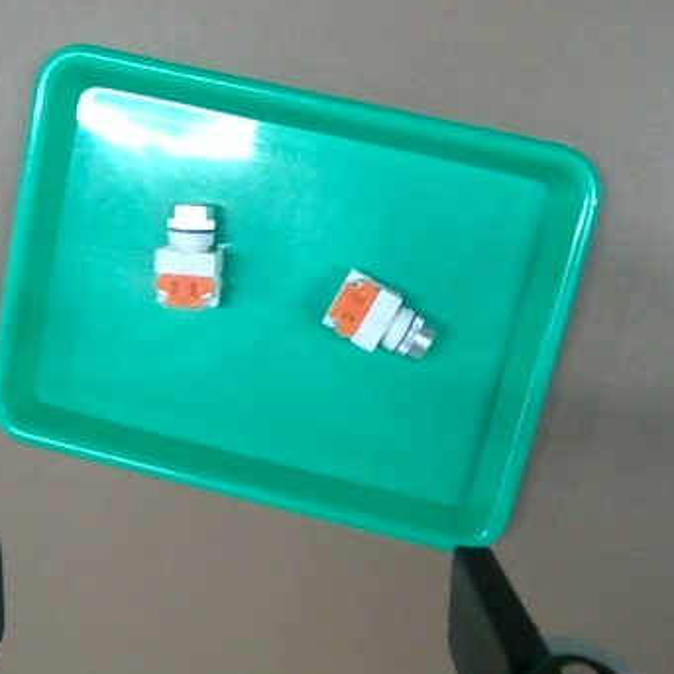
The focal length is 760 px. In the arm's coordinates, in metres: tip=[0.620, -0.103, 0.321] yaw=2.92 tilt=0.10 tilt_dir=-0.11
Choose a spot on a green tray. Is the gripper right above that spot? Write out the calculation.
Green tray: pixel (240, 399)
Where the gripper would land: (313, 347)
Gap right in the picture: about -0.047 m
Gap up in the picture: about -0.035 m
Picture right, in the arm's axes = (cos(yaw), sin(yaw)) = (cos(2.92), sin(2.92)) = (-0.976, 0.220)
Picture up, in the arm's axes = (-sin(yaw), cos(yaw)) = (-0.220, -0.976)
Move = gap right * picture right + gap up * picture up = -0.047 * (-0.976, 0.220) + (-0.035) * (-0.220, -0.976) = (0.054, 0.024) m
New position = tip + move = (0.620, -0.103) + (0.054, 0.024) = (0.674, -0.079) m
Length of the move = sqrt(0.054^2 + 0.024^2) = 0.059 m
Lined up (within 0.02 m)? 0.059 >= 0.02, so no
